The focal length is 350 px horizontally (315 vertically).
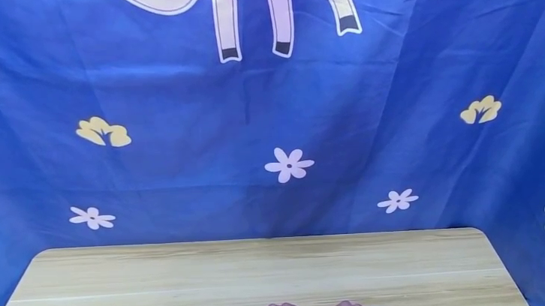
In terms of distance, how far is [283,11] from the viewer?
483 mm

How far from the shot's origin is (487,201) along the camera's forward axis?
28.89 inches

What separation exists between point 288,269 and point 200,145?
1.140 feet

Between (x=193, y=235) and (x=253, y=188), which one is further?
(x=193, y=235)

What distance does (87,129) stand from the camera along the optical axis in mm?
555

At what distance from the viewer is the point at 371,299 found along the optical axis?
2.153 feet

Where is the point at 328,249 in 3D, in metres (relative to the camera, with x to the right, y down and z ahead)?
(0.128, 0.244, 0.781)

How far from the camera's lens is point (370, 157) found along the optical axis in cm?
64.2

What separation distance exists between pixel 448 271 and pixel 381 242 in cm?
15.9

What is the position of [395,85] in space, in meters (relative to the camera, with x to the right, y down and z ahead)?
(0.186, -0.112, 0.532)

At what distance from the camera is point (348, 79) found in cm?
51.9

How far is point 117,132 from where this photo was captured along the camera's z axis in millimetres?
552

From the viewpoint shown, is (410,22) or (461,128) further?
(461,128)

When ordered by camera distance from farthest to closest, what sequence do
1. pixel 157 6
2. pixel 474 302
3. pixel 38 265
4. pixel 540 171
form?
pixel 38 265, pixel 474 302, pixel 540 171, pixel 157 6

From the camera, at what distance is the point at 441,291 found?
2.182ft

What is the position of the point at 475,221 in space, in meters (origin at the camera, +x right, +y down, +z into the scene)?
(0.484, 0.181, 0.788)

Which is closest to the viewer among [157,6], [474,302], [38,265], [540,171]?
[157,6]

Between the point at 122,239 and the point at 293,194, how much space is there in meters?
0.384

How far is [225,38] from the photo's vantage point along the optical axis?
1.575 ft

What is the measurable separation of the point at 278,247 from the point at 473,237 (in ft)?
1.552

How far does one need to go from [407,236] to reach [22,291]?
80.5cm

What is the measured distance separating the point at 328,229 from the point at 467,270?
323mm

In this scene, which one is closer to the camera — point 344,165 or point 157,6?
point 157,6
